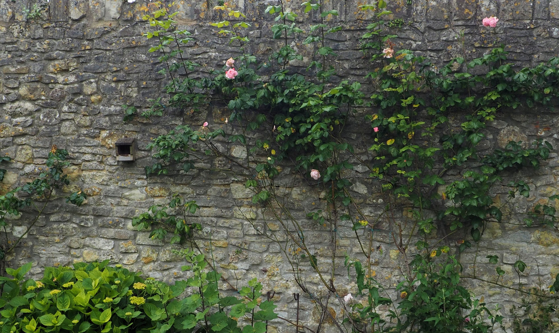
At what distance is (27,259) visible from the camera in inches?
166

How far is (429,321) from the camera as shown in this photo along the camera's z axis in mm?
3756

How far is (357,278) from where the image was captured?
3.81 meters

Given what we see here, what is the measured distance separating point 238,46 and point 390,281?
2.38 metres

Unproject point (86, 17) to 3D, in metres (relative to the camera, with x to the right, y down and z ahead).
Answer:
(-1.67, -1.29, 4.42)

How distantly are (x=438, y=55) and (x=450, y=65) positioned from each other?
14 centimetres

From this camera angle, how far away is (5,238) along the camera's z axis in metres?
4.23

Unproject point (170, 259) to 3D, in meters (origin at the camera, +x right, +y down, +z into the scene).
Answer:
(-0.92, 0.79, 4.24)

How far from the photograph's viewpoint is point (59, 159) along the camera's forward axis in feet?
13.8

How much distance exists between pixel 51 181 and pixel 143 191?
2.48 feet

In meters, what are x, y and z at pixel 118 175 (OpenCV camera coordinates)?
(-1.37, 0.07, 4.31)

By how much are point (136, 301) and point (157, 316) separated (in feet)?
0.61

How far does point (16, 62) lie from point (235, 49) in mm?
1881

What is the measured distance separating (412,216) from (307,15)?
1921 mm

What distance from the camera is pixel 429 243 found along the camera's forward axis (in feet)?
14.0

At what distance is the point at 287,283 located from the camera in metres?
4.23

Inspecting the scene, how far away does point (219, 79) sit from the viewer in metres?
4.25

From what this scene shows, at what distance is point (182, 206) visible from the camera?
14.1 feet
